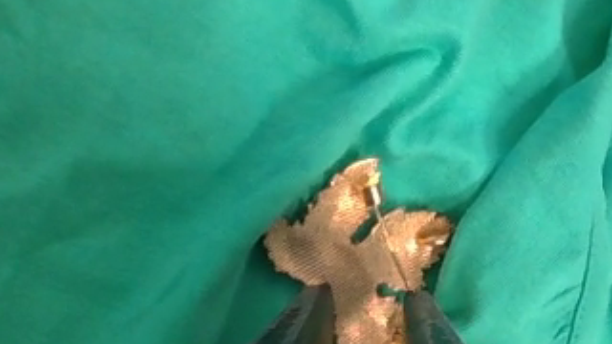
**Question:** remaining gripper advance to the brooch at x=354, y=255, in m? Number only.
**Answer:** 0.013

